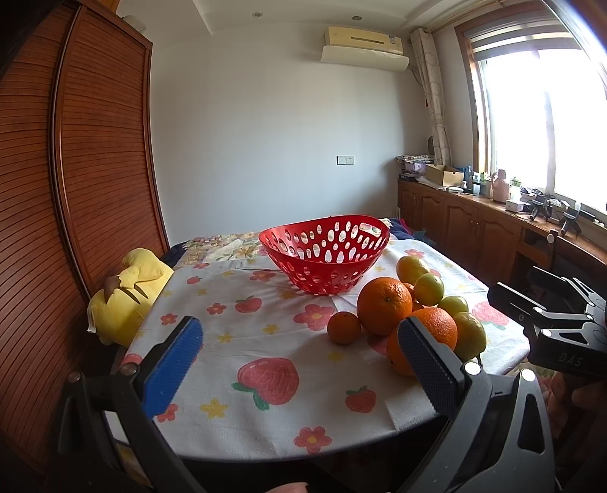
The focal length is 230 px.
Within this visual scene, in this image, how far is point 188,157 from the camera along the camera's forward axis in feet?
6.277

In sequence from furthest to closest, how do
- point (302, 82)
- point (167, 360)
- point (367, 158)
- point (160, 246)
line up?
point (367, 158) → point (302, 82) → point (160, 246) → point (167, 360)

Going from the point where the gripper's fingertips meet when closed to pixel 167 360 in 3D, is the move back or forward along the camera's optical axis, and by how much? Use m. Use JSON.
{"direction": "back", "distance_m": 0.058}

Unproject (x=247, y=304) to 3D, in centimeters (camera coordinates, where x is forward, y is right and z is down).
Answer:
(39.7, -9.5, 9.4)

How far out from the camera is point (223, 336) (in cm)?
32.2

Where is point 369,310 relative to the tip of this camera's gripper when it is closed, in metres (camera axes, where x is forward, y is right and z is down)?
(0.145, 0.085, 0.038)

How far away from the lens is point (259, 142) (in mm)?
1957

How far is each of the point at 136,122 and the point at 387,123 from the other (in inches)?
85.07

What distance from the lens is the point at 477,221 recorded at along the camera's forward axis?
3.998 feet

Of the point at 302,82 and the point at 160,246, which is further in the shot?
the point at 302,82

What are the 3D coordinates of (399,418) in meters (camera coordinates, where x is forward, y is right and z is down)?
(0.181, 0.103, 0.174)

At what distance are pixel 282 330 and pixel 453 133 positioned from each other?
90.46 inches

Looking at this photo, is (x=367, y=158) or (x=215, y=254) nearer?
(x=215, y=254)

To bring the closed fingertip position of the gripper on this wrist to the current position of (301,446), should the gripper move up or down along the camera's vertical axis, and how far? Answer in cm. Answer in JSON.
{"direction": "down", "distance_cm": 15.2}

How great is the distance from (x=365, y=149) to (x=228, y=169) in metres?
1.346

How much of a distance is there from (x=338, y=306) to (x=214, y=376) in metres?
0.223

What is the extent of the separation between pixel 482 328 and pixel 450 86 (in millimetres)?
2318

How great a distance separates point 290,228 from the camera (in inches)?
20.27

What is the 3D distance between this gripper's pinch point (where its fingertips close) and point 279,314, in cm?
24.9

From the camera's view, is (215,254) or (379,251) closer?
(379,251)

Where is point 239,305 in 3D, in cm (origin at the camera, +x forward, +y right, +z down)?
(39.6, -11.0, 9.6)

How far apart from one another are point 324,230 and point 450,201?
4.840ft

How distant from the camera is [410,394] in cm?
20.6

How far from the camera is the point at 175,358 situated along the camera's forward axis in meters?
0.078

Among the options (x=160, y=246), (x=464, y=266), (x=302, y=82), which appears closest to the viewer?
(x=160, y=246)

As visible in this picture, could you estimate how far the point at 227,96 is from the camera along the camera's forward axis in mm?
1726

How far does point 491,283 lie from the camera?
3.699 ft
